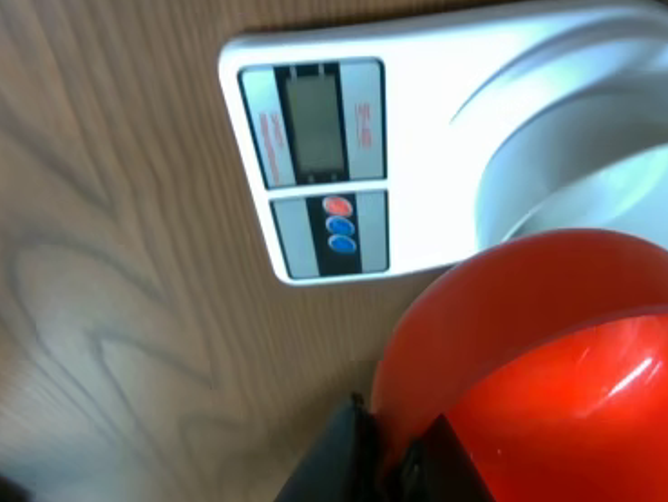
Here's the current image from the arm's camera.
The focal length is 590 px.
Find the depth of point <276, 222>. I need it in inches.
11.4 in
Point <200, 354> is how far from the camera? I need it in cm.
40.2 cm
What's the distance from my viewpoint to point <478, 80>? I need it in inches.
9.1 in
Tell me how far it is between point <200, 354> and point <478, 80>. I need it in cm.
26.3 cm
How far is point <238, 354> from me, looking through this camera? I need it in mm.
411 mm
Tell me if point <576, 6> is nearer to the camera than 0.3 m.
yes
